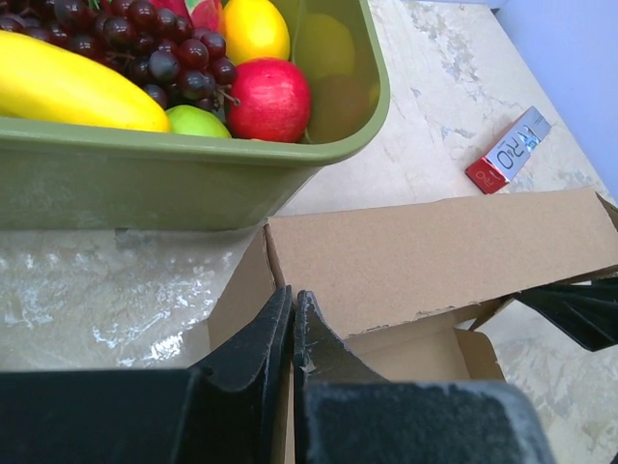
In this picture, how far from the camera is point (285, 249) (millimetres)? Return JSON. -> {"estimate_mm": 159}
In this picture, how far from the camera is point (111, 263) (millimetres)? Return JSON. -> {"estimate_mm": 296}
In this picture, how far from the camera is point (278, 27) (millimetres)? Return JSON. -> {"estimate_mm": 349}
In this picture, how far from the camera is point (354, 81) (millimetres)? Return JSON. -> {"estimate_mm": 278}
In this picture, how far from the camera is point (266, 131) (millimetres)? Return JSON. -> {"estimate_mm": 308}
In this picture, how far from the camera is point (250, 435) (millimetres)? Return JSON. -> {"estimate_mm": 53}
